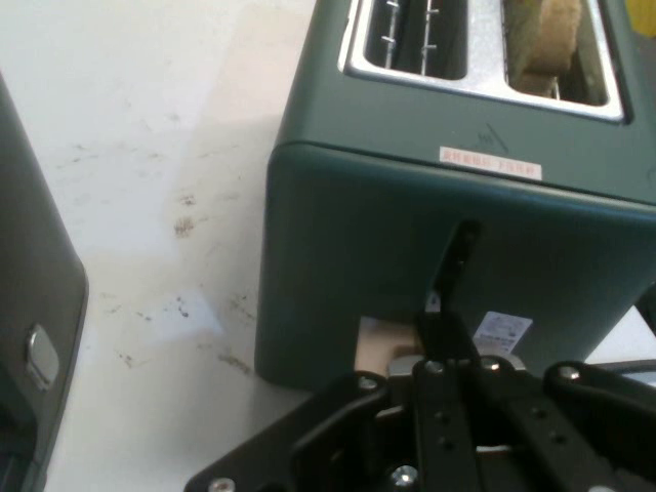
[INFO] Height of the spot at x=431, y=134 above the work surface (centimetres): 15.7
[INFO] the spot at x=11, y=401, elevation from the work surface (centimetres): 4.5
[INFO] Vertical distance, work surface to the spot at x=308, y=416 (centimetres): 16.1
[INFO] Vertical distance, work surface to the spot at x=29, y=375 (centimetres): 4.7
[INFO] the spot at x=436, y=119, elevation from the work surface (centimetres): 15.7
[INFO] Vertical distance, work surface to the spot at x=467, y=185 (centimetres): 15.4
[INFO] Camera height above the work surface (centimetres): 27.9
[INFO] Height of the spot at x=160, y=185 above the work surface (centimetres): 0.0
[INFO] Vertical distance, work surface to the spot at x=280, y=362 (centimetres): 2.9
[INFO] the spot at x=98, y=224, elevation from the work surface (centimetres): 0.0
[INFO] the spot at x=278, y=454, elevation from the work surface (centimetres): 16.8
